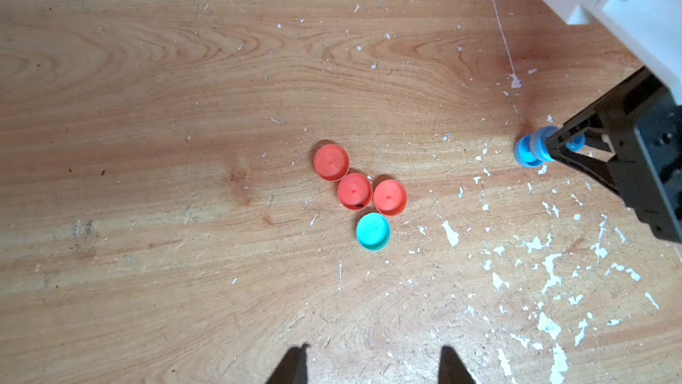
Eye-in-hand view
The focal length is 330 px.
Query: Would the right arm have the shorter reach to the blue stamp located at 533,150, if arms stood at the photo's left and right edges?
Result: yes
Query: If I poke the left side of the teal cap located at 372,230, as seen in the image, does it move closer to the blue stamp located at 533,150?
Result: yes
